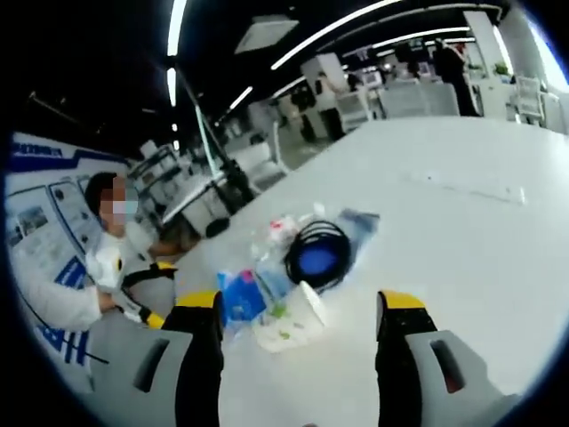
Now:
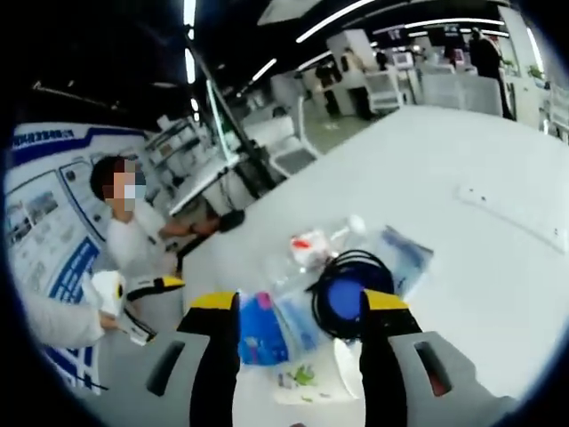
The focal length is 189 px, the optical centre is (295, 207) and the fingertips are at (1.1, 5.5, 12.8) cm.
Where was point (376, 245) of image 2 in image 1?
[335, 221]
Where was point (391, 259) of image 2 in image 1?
[348, 229]
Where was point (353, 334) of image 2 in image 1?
[320, 284]
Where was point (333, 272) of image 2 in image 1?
[301, 243]
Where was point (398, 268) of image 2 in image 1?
[353, 233]
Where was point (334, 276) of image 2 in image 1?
[302, 244]
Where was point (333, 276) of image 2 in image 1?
[301, 245]
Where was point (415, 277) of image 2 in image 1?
[367, 239]
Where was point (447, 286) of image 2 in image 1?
[396, 241]
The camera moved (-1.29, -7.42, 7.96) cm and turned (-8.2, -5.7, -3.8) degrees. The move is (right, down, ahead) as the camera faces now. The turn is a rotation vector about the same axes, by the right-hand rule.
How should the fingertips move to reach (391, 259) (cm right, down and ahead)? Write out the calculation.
Same point in image 1: (348, 229)
Lens distortion: too large to triangulate
Depth: about 23.5 cm
Right of the camera: about 13.5 cm
Down from the camera: about 7.3 cm
Offset = (right, down, depth) - fingertips = (13.5, 7.3, 23.5) - (1.1, 5.5, 12.8) = (12.4, 1.8, 10.7) cm
If I closed now, would that point be between the fingertips? no
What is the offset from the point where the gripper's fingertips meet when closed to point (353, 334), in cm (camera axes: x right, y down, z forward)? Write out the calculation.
Same point in image 1: (320, 284)
Lens distortion: too large to triangulate
Depth: about 17.2 cm
Right of the camera: about 6.6 cm
Down from the camera: about 14.5 cm
Offset = (right, down, depth) - fingertips = (6.6, 14.5, 17.2) - (1.1, 5.5, 12.8) = (5.5, 9.0, 4.4) cm
If I closed now, would that point be between the fingertips? no
